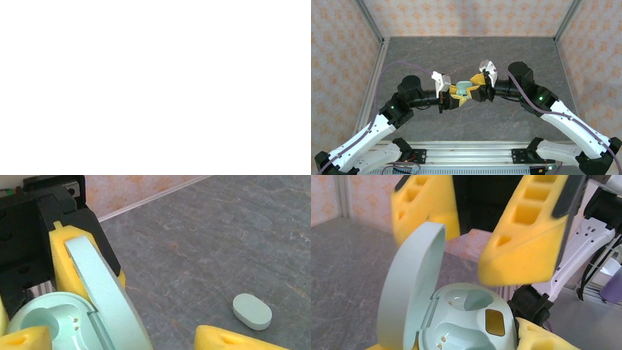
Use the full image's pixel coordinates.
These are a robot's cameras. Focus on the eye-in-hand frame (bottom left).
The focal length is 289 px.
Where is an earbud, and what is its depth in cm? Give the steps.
Location: (251, 311)
Edges: (243, 324), (259, 299)
Size in pixels = √((259 − 243)² + (324 − 299)²) = 30 px
Real size ≈ 4.6 cm
Distance = focal length × real size ÷ size in pixels = 289 × 4.6 ÷ 30 = 44.3 cm
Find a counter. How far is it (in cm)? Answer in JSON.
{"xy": [267, 241], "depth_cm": 55.6}
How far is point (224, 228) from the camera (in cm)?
60.7
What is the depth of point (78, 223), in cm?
14.5
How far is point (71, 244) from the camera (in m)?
0.11
